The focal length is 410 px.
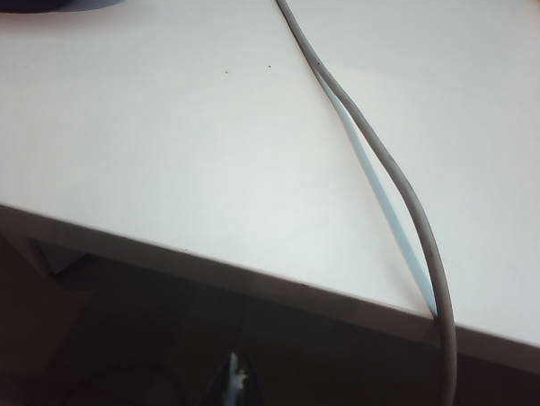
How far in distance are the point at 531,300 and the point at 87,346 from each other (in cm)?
86.6

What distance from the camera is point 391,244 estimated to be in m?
0.22

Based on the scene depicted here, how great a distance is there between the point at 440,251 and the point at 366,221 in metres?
0.04

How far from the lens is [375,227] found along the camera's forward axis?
0.23m

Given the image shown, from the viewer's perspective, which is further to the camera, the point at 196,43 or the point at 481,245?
the point at 196,43

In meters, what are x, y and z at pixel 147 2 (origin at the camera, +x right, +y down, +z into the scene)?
(-0.116, -0.190, 0.390)

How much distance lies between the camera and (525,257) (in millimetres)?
225

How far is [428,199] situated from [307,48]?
180 millimetres

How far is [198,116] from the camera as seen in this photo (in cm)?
28.0

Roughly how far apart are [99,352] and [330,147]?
780mm

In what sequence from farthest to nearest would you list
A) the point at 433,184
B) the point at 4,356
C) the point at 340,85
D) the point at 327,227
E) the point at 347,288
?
1. the point at 4,356
2. the point at 340,85
3. the point at 433,184
4. the point at 327,227
5. the point at 347,288

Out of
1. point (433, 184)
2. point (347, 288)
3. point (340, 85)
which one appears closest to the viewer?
point (347, 288)

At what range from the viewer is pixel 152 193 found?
228 mm

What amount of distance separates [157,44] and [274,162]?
0.16m

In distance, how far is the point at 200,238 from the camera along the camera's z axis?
211 mm

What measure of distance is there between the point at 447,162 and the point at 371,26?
7.85 inches

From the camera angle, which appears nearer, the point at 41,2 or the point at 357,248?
the point at 357,248

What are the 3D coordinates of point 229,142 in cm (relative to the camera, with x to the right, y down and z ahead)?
(-2.6, -3.9, 26.5)

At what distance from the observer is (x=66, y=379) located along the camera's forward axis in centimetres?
81.3

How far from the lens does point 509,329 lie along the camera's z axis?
0.19m

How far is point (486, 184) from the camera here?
0.26 metres

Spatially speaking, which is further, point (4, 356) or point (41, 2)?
point (4, 356)

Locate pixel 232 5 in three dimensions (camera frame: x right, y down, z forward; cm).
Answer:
(-3.7, -19.4, 40.5)
